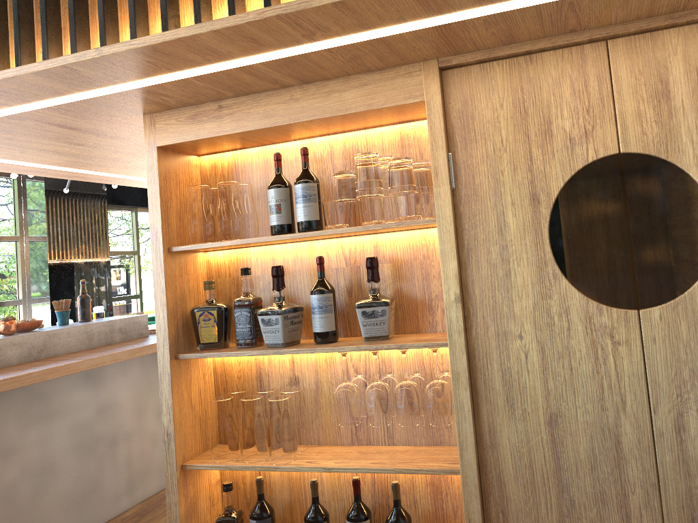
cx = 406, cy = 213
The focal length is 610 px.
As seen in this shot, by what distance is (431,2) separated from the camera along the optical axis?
1444mm

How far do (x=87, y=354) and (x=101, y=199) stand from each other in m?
5.95

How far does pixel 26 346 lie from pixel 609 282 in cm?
311

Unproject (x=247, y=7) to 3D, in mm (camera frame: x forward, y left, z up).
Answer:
(1571, 413, 535)

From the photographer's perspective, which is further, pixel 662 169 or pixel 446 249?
pixel 446 249

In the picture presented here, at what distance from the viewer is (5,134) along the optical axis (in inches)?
89.9

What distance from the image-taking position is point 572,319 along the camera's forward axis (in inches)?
68.3

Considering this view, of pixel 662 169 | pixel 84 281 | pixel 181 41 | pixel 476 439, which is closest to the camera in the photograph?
pixel 181 41

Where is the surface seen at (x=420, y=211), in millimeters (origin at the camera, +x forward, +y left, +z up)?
(1912, -43, 5)

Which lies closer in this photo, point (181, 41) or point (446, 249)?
point (181, 41)

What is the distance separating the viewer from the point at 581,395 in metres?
1.72

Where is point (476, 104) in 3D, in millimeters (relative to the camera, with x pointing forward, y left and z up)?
(1846, -213, 332)

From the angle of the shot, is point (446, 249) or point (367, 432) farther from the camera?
point (367, 432)

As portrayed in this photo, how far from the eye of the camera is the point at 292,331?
208cm

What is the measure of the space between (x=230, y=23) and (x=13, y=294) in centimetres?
784

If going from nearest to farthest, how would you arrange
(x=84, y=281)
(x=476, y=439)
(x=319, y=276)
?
(x=476, y=439) → (x=319, y=276) → (x=84, y=281)

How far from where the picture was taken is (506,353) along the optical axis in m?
1.79

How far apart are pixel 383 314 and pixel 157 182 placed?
3.10ft

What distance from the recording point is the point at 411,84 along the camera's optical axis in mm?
1887

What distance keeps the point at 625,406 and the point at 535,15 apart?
1.10m

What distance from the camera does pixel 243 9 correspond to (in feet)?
5.07

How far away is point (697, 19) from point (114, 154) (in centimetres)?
247

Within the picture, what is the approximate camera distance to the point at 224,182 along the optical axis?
2124 mm
